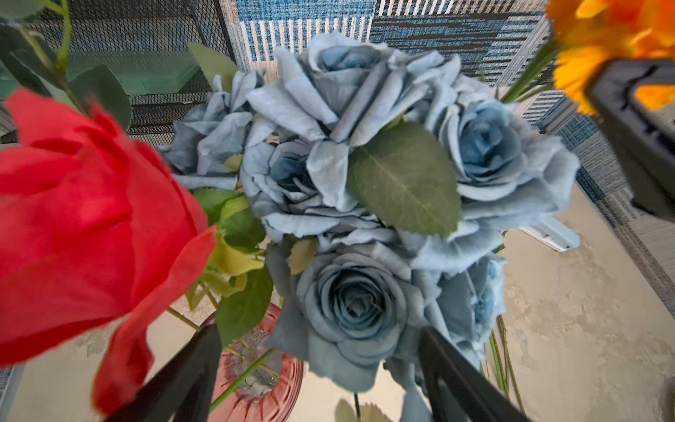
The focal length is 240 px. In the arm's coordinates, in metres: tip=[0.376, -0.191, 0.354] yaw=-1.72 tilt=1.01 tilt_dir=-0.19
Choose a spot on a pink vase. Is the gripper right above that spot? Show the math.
Pink vase: pixel (288, 387)
Where the gripper would land: (315, 352)
Error right in the image: about -0.024 m
Error up in the image: about -0.026 m
Image right, in the arm's axes = (cos(yaw), sin(yaw)) = (cos(-1.72), sin(-1.72)) = (-0.149, -0.989)
Image up, in the arm's axes = (-sin(yaw), cos(yaw)) = (0.989, -0.149)
Move = error right * image right + error up * image up = -0.024 * (-0.149, -0.989) + (-0.026) * (0.989, -0.149) = (-0.022, 0.028) m
Target = tip + move = (0.376, -0.191) + (-0.022, 0.028) = (0.354, -0.163) m
Length of the move = sqrt((-0.022)^2 + 0.028^2) = 0.036 m
Lined up (within 0.02 m)? 0.036 >= 0.02, so no
